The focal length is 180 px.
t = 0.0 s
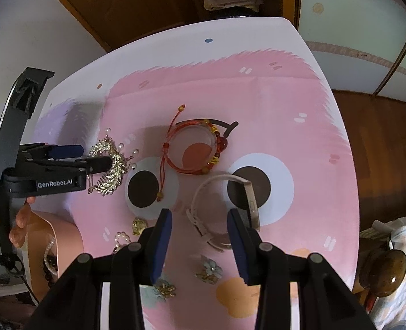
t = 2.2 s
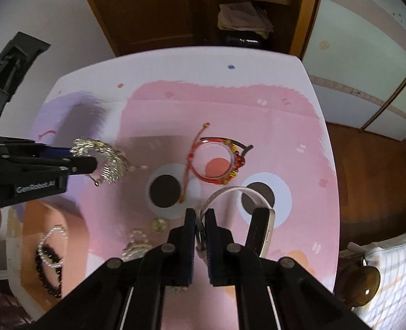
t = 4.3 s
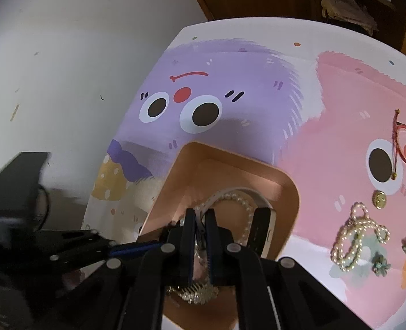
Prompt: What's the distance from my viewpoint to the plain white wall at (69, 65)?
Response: 18.8 inches

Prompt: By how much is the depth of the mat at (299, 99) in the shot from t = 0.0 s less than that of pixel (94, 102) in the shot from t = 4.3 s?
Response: 18.6 inches

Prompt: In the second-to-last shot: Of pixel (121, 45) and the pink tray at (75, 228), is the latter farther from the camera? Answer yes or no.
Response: No

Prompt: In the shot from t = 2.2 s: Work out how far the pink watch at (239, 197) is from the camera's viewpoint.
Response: 7.9 inches

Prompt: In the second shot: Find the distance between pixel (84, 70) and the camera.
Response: 13.5 inches

